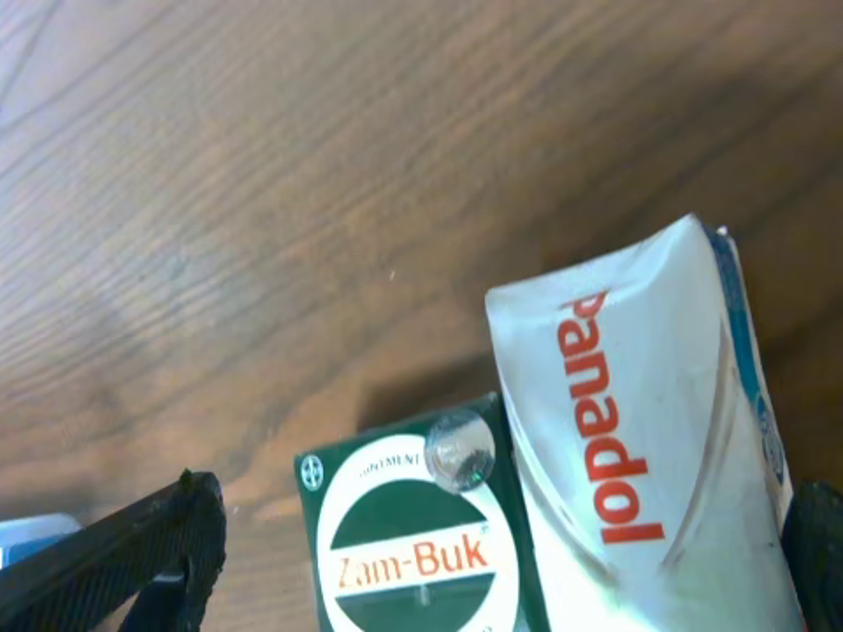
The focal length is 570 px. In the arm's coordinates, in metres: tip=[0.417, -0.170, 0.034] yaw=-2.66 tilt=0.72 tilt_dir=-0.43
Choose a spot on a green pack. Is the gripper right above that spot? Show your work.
Green pack: at (415, 524)
Where the gripper would land: (527, 511)
Gap right in the image: about -0.026 m
Gap up in the image: about -0.006 m
Image right, in the arm's axes = (cos(yaw), sin(yaw)) = (cos(-2.66), sin(-2.66)) = (-0.886, -0.463)
Image up, in the arm's axes = (-sin(yaw), cos(yaw)) = (0.463, -0.886)
Move = gap right * image right + gap up * image up = -0.026 * (-0.886, -0.463) + (-0.006) * (0.463, -0.886) = (0.020, 0.017) m
New position = tip + move = (0.417, -0.170) + (0.020, 0.017) = (0.437, -0.153) m
Length of the move = sqrt(0.020^2 + 0.017^2) = 0.026 m
Lined up (within 0.02 m)? 0.026 >= 0.02, so no
